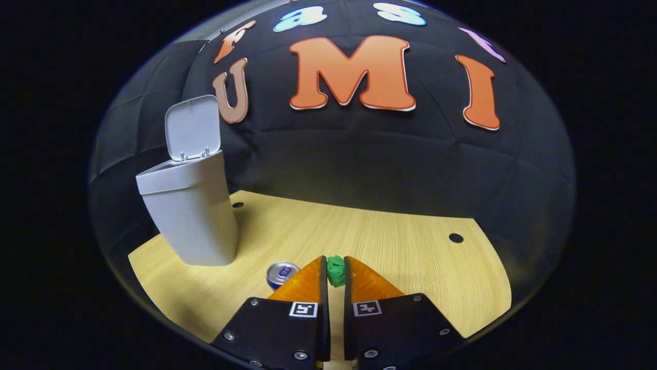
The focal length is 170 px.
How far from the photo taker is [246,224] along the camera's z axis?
46.6cm

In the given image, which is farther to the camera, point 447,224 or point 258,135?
point 258,135

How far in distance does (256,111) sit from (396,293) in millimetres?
620

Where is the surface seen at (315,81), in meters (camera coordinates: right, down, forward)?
(-0.035, -0.348, 0.368)

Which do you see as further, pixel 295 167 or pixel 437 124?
pixel 295 167

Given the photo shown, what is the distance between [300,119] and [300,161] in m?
0.156

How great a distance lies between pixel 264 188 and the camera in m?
0.664

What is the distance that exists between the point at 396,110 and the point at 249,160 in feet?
1.849

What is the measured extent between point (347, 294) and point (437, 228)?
18.73 inches

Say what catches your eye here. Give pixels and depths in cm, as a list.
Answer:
- bin (190,216): 23.0 cm
- green crumpled paper (336,273): 11.7 cm
- blue pop can (281,274): 19.4 cm
- wooden table (410,257): 33.0 cm

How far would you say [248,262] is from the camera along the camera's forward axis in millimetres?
319

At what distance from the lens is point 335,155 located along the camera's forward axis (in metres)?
0.480

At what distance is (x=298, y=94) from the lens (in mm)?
404

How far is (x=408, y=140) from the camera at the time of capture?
1.252 feet

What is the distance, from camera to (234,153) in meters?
0.608

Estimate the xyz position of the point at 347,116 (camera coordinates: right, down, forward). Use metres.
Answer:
(0.054, -0.226, 0.402)

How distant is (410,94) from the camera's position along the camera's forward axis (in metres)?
0.310

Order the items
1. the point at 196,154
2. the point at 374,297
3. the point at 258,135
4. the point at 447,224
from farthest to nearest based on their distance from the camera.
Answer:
the point at 258,135, the point at 447,224, the point at 196,154, the point at 374,297
